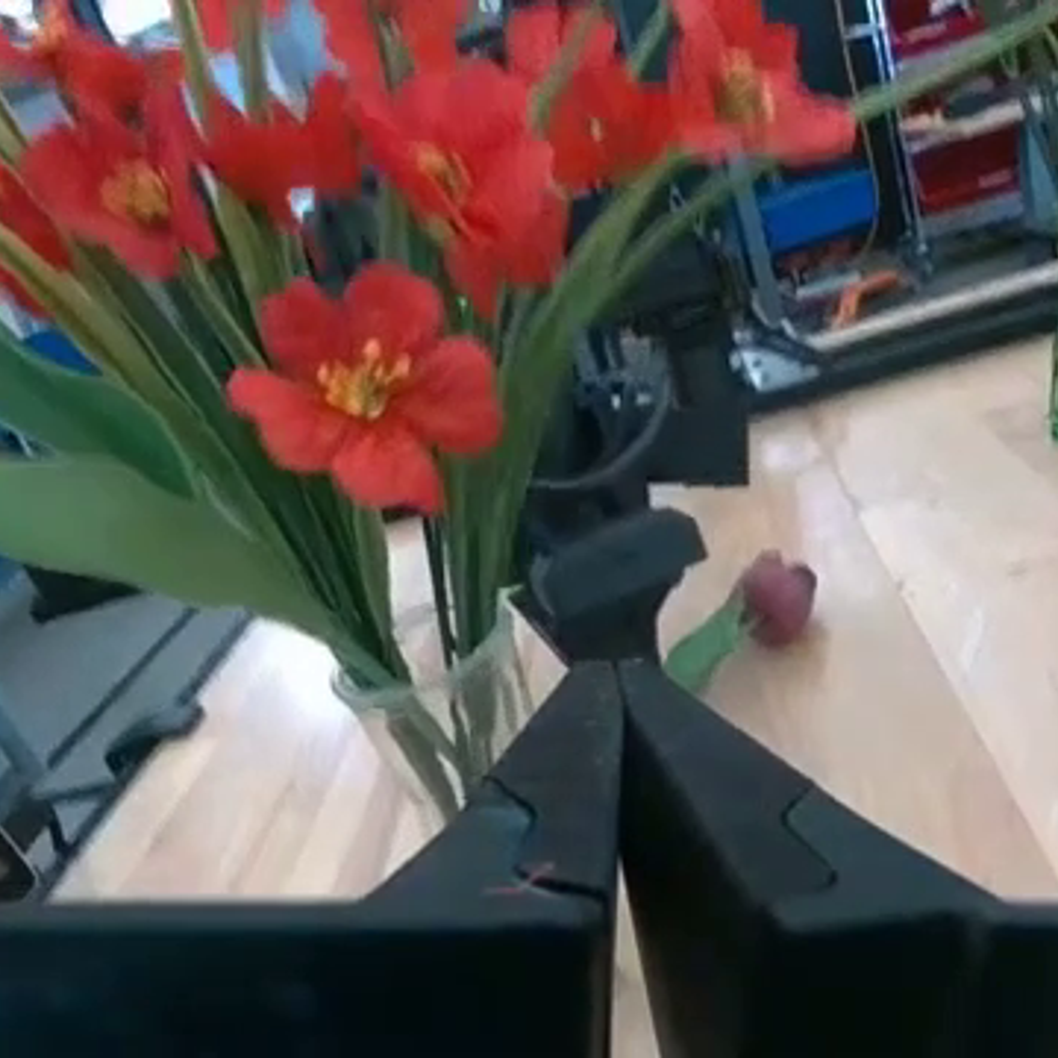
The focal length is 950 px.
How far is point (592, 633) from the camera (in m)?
0.34
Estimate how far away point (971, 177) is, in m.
3.49
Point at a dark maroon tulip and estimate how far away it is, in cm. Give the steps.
Location: (777, 586)
Endpoints: (755, 638), (793, 562)
Apparent span = √((793 - 755)² + (638 - 562)²) = 85 px
True span ≈ 3.9 cm
Depth = focal length · true span / apparent span = 950 · 3.9 / 85 = 43.6 cm
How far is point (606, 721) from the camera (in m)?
0.09
